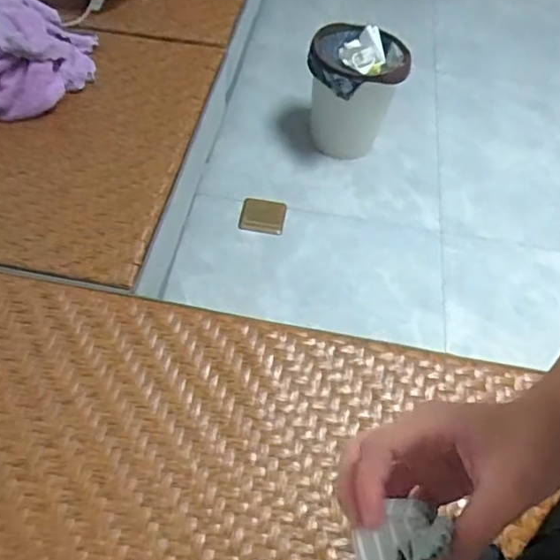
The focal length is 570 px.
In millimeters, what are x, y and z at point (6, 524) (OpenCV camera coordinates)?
(-313, 279, 605)

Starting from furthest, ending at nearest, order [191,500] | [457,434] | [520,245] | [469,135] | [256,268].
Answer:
1. [469,135]
2. [520,245]
3. [256,268]
4. [191,500]
5. [457,434]

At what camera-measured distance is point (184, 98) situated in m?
1.114

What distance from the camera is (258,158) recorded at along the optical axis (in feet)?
5.331

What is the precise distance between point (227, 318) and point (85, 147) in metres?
0.446

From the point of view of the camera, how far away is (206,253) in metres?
1.421

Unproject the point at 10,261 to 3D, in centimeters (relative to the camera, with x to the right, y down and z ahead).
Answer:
(-41.7, -3.0, 85.0)

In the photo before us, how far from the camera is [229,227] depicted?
1517 millimetres

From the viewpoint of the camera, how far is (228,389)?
29.54 inches

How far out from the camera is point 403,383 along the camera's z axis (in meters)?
0.790

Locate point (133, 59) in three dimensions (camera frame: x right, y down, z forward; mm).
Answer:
(-300, -447, 1179)

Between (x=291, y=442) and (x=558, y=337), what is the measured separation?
994 mm

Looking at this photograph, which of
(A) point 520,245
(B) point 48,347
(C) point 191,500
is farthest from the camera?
(A) point 520,245

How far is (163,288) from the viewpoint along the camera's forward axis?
131.7 centimetres

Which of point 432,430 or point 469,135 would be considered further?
point 469,135

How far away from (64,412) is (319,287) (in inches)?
32.60

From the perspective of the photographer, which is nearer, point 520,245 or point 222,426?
point 222,426

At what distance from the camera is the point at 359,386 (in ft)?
2.567

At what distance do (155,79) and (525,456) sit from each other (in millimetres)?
1043

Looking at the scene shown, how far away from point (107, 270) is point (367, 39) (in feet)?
3.572

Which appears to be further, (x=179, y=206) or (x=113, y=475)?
(x=179, y=206)

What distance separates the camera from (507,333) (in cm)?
143.7

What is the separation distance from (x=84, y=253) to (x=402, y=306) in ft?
2.723
